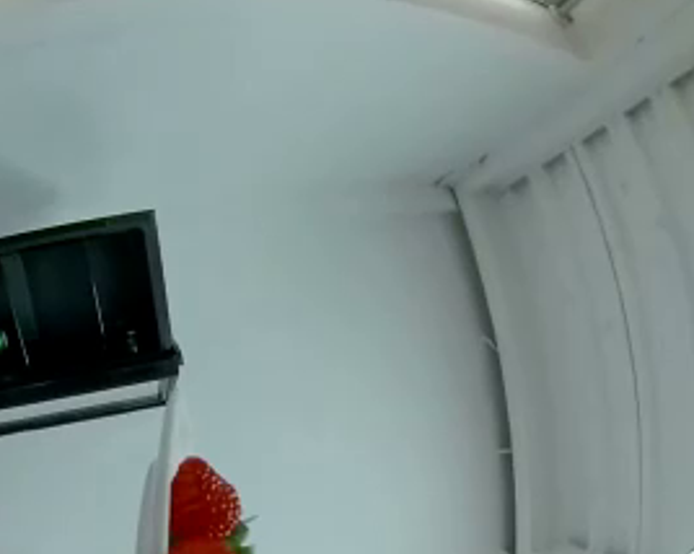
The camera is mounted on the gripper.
[INFO] point 268,244 depth value (m): 1.78
[INFO] point 22,490 depth from viewpoint (m): 0.97
[INFO] d(point 366,324, point 268,244) (m): 0.57
[INFO] viewer distance to point 29,91 (m): 0.76
[INFO] Distance (point 29,91, point 205,317) (m): 1.05
[INFO] estimated depth of point 343,544 (m): 1.50
[INFO] point 273,231 distance from lens (m): 1.81
